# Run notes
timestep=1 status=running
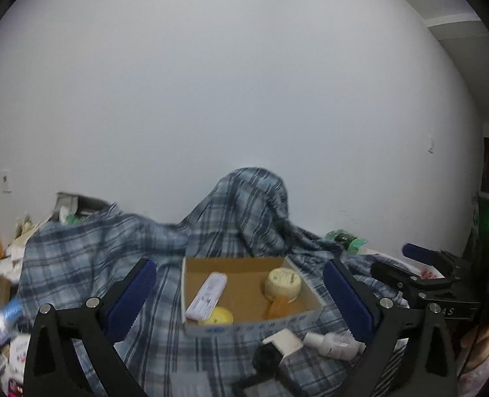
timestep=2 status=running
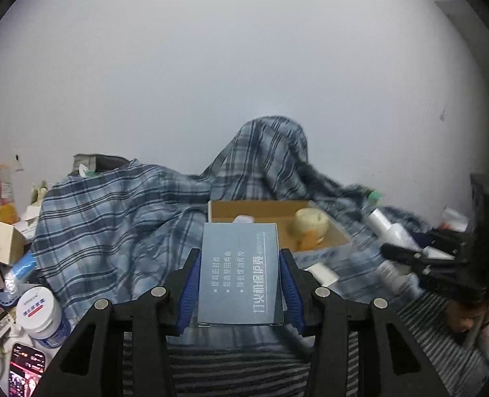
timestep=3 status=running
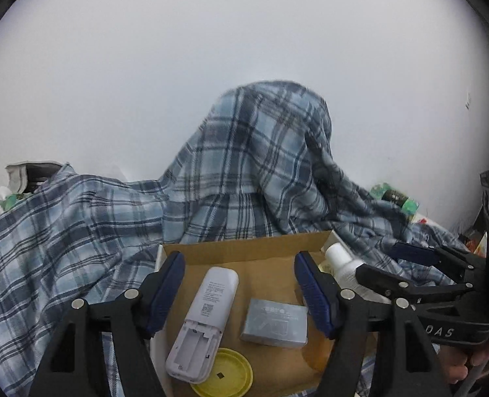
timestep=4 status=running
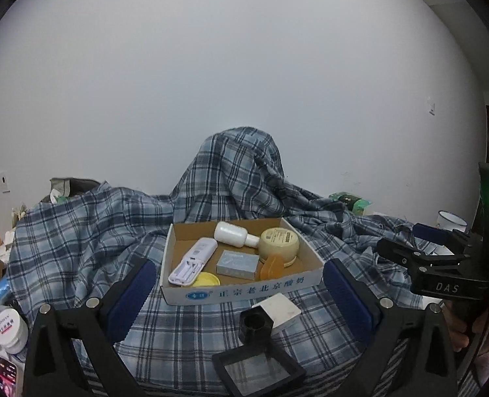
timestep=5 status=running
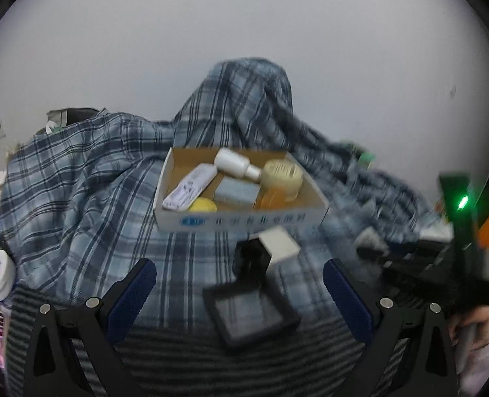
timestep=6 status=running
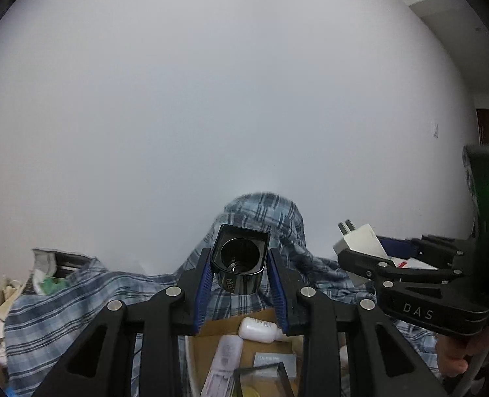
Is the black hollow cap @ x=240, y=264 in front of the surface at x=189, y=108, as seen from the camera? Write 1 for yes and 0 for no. 1
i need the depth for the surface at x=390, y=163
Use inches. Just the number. 23.5
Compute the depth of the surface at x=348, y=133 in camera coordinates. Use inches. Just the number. 20.5
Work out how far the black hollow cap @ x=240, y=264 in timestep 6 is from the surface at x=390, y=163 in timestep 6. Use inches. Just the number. 29.0
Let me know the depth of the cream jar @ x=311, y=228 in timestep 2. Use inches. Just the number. 14.0
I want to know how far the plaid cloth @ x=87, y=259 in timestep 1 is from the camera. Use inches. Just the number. 11.0
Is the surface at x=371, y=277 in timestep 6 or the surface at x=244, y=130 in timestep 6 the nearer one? surface at x=371, y=277 in timestep 6
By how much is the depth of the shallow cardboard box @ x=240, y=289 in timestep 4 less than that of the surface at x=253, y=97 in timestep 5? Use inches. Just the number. 4.6
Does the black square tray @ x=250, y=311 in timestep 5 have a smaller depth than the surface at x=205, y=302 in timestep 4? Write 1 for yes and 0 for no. 1
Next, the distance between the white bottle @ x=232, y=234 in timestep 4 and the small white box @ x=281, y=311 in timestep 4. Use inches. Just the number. 7.4
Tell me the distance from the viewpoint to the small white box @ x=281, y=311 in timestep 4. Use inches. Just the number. 8.6
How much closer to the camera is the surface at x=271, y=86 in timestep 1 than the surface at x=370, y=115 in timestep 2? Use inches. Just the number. 3.2
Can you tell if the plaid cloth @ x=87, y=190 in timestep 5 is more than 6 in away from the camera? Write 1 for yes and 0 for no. 1
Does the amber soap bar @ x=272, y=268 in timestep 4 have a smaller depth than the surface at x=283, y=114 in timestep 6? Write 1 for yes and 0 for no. 1
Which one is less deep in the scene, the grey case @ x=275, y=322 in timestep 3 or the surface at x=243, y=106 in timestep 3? grey case @ x=275, y=322 in timestep 3
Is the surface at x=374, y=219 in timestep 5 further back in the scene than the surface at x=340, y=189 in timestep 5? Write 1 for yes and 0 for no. 0
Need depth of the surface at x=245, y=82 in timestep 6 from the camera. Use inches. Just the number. 16.5
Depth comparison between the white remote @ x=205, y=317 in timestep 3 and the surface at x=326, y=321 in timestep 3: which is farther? white remote @ x=205, y=317 in timestep 3
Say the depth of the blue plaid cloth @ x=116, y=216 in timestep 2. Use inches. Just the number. 12.4
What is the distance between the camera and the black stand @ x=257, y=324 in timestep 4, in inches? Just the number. 7.5
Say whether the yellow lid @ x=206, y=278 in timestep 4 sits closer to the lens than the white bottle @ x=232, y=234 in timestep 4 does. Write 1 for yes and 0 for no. 1
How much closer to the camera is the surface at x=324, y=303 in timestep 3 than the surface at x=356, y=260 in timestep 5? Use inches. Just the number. 6.9
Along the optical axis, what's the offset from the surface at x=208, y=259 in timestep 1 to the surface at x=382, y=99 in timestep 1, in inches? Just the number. 8.5
